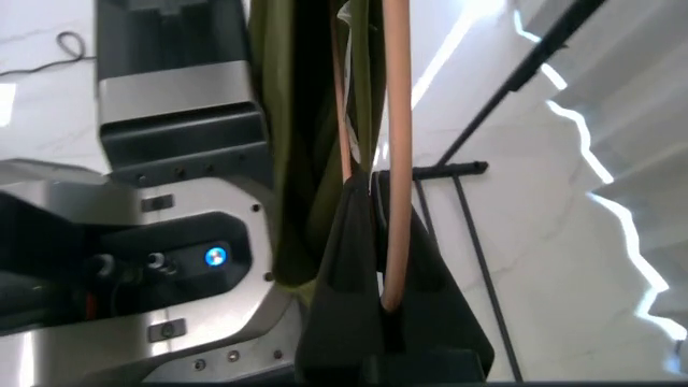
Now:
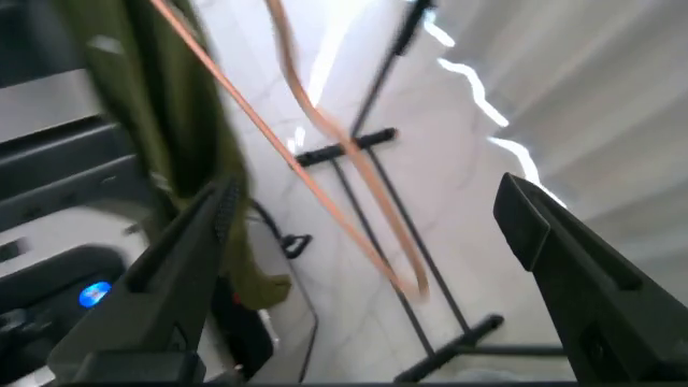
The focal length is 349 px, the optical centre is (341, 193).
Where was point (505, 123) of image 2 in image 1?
[610, 180]
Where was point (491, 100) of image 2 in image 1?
[598, 153]
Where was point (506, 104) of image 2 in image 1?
[618, 162]
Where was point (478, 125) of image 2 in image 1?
[579, 177]
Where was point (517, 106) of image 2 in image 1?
[631, 167]
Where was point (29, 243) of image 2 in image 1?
[176, 200]
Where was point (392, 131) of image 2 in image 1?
[483, 165]
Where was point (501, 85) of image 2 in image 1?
[615, 139]
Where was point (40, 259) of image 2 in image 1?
[182, 215]
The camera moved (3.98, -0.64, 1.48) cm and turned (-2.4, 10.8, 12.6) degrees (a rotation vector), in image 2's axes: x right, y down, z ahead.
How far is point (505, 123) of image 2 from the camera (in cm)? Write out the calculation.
Match in image 1: (610, 180)
Lens distortion: small
Corrected for the turn = (610, 180) rotated by (2.4, -10.8, -12.6) degrees = (510, 122)
Disparity in x = 510 - 505 = 5 px, too small to triangulate
Depth by eye ≈ 135.5 cm
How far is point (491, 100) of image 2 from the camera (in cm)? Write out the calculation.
Match in image 1: (598, 153)
Lens distortion: small
Corrected for the turn = (598, 153) rotated by (2.4, -10.8, -12.6) degrees = (496, 100)
Disparity in x = 496 - 491 = 5 px, too small to triangulate
Depth by eye ≈ 140.2 cm
